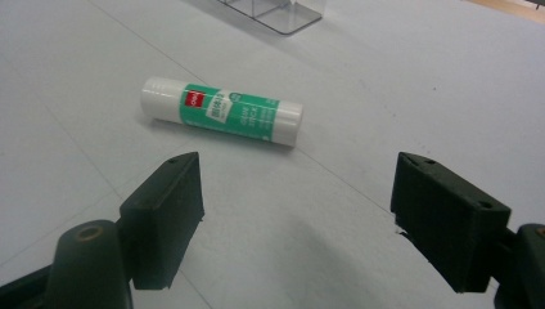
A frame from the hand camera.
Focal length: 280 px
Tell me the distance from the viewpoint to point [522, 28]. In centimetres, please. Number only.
28.6
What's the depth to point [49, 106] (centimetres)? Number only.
18.8
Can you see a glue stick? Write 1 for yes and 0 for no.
1
